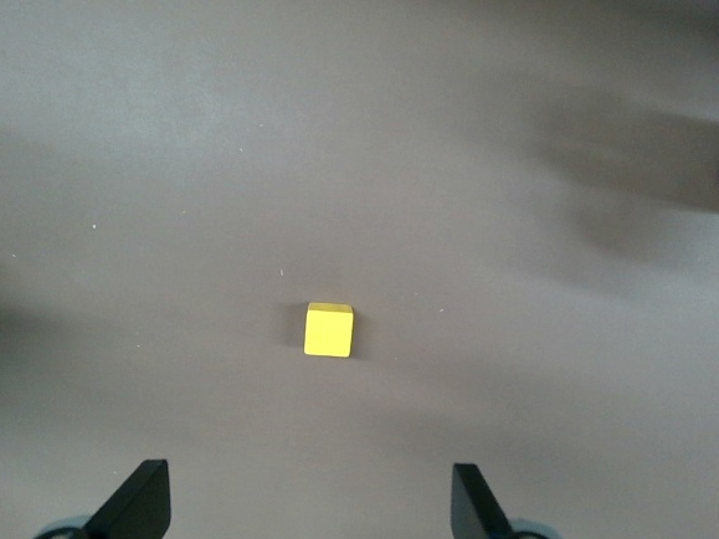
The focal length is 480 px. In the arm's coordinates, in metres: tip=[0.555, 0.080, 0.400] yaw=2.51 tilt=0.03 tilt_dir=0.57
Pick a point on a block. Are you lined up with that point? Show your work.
Block: pixel (330, 328)
Going straight down, the gripper lands at: (338, 300)
Error right in the picture ~ -0.007 m
Error up in the picture ~ -0.023 m
Picture right, in the arm's axes = (cos(yaw), sin(yaw)) = (cos(2.51), sin(2.51)) = (-0.807, 0.590)
Picture up, in the arm's axes = (-sin(yaw), cos(yaw)) = (-0.590, -0.807)
Move = error right * picture right + error up * picture up = -0.007 * (-0.807, 0.590) + (-0.023) * (-0.590, -0.807) = (0.019, 0.014) m
New position = tip + move = (0.555, 0.080) + (0.019, 0.014) = (0.574, 0.094) m
Distance to move = sqrt(0.019**2 + 0.014**2) = 0.024 m
Lined up (within 0.02 m)? 0.024 >= 0.02, so no
